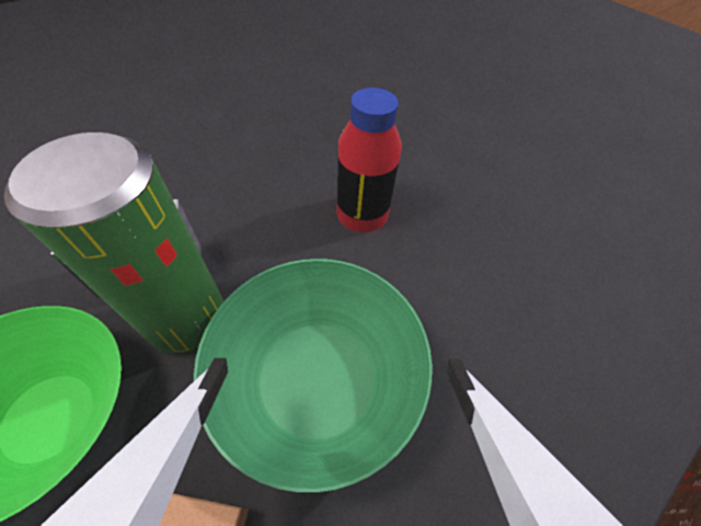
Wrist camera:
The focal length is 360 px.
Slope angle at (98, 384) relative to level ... 45 deg
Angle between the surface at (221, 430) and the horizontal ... 64 deg
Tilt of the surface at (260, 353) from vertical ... 43 deg
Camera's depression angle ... 55 deg
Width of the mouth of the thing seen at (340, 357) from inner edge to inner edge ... 12 centimetres
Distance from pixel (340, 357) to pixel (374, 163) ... 13 centimetres
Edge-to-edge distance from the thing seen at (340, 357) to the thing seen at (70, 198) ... 1 centimetre
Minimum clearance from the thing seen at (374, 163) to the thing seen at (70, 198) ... 11 centimetres
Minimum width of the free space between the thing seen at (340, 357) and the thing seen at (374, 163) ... 6 centimetres
